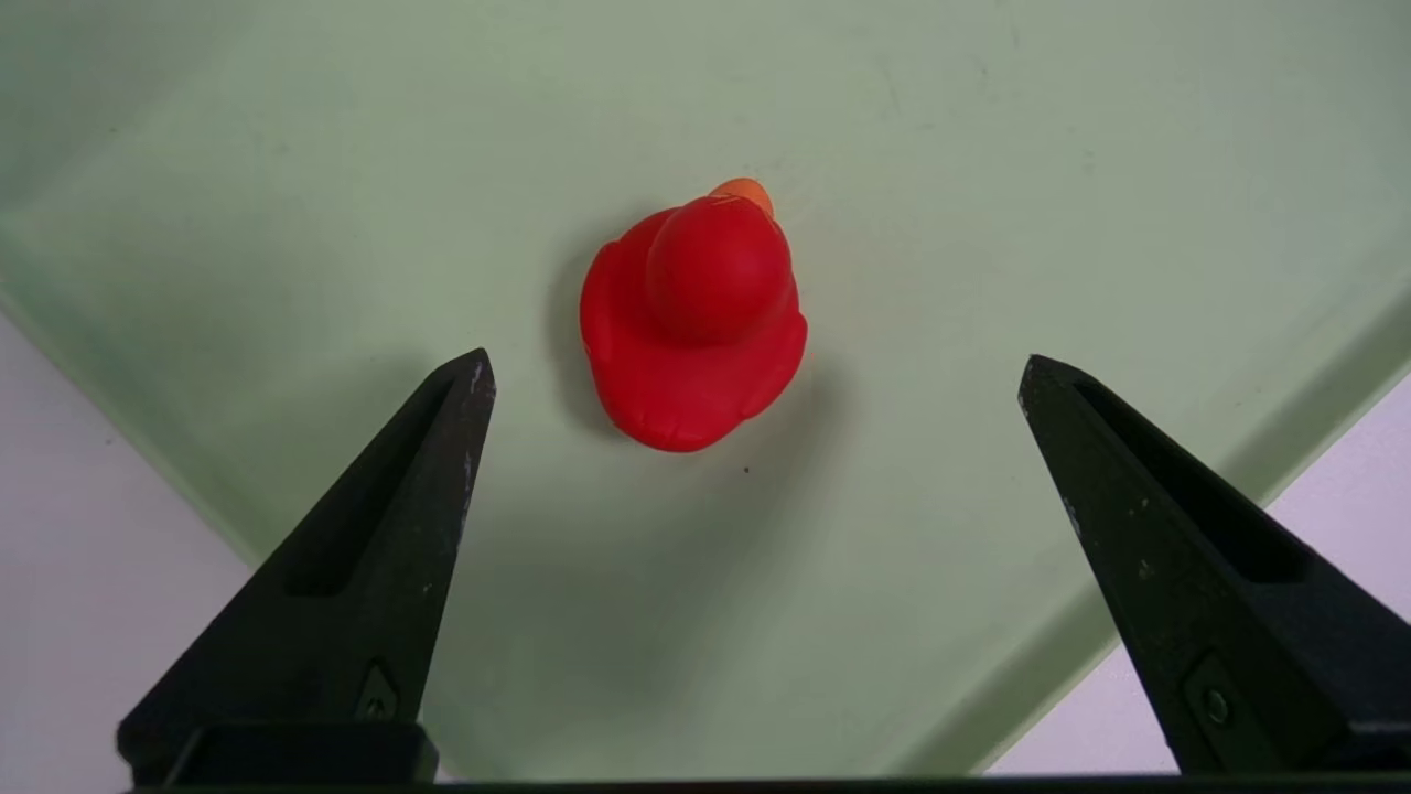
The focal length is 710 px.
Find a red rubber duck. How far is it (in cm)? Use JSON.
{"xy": [692, 326], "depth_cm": 12.7}
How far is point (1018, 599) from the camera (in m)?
0.171
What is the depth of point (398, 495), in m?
0.087
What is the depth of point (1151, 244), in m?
0.173
